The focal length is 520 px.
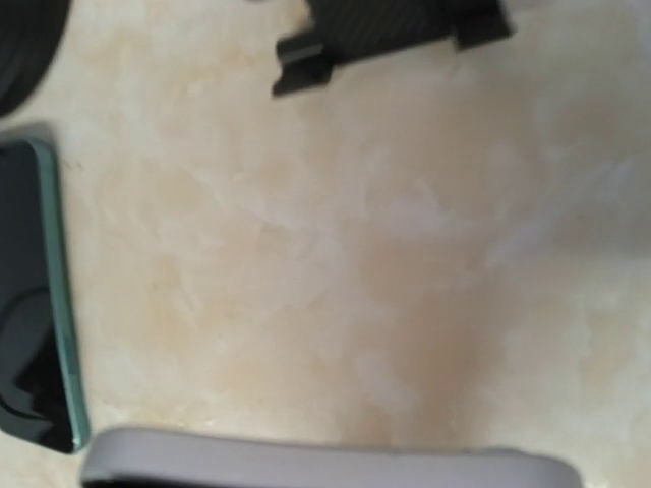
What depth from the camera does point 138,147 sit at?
0.633 feet

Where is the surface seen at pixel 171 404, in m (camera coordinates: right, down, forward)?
(-0.061, 0.065, 0.203)

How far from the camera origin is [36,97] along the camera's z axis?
21.1 cm

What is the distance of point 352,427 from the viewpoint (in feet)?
0.575

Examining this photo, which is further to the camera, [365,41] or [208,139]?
[208,139]

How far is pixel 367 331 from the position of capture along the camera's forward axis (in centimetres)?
16.9

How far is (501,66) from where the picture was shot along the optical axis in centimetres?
14.4

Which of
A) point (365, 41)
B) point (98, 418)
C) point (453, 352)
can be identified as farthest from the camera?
point (98, 418)

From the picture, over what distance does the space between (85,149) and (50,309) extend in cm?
7.1

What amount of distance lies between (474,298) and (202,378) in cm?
10.7

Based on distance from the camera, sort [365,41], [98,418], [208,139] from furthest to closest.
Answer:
[98,418], [208,139], [365,41]

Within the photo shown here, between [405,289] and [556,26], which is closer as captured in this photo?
[556,26]

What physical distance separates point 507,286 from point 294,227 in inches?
2.80

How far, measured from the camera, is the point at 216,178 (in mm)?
182

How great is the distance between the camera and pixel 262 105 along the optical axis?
172 mm

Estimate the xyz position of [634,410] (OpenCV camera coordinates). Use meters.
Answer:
(0.097, 0.051, 0.141)

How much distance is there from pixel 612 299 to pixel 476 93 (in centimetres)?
7.3

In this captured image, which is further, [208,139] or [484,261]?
[208,139]

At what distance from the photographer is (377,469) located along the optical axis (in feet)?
0.196

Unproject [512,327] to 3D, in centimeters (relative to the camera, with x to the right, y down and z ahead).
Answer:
(5.9, 2.5, 15.2)

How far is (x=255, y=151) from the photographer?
0.575 ft

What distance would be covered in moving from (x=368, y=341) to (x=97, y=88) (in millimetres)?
146

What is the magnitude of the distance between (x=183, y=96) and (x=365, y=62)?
0.069m
